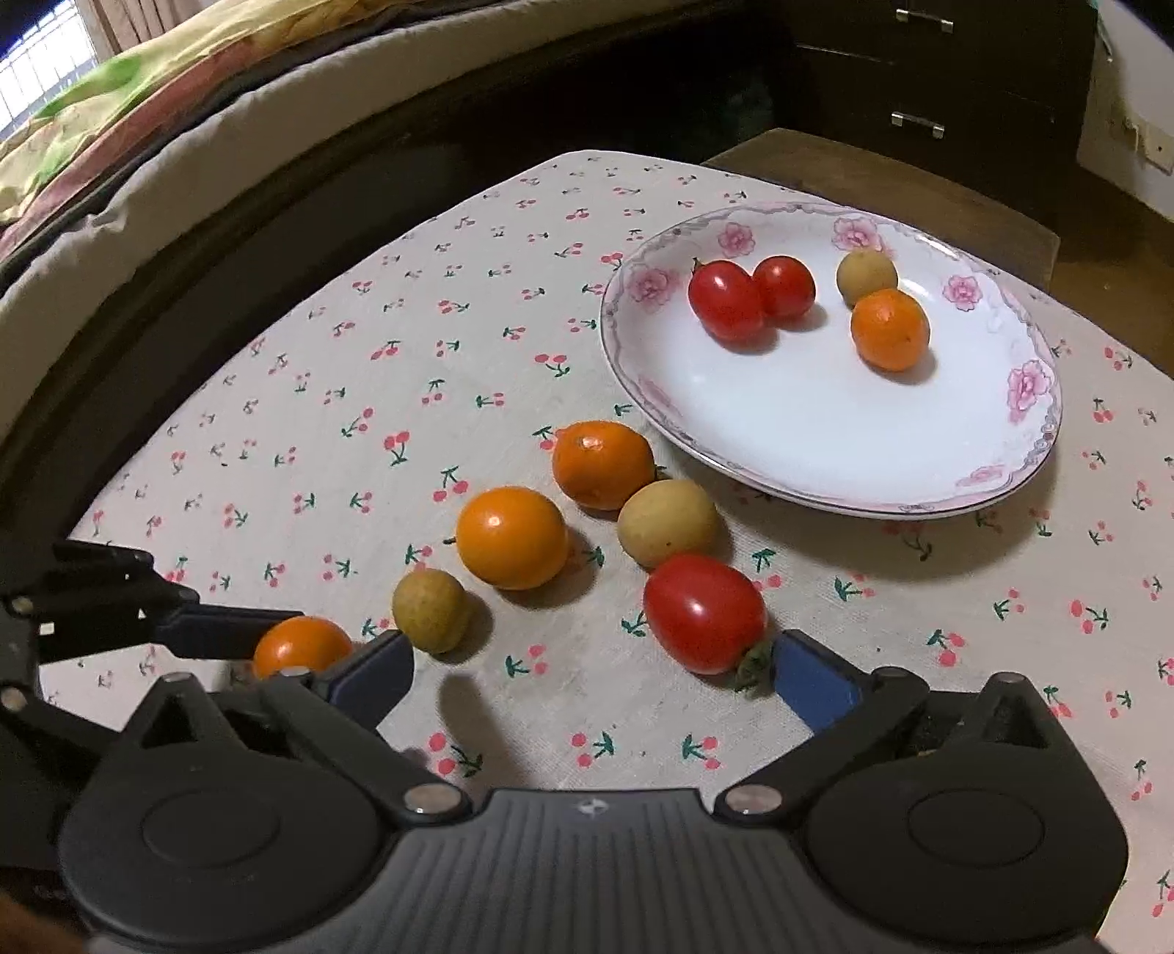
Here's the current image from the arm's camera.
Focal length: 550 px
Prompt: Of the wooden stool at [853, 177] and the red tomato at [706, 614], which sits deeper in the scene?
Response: wooden stool

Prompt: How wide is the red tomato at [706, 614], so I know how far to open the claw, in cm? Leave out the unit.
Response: 3

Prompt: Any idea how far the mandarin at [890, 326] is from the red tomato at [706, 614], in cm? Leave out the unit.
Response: 14

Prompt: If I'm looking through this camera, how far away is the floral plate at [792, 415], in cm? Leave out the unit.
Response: 20

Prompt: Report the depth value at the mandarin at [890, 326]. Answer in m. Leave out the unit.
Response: 0.18

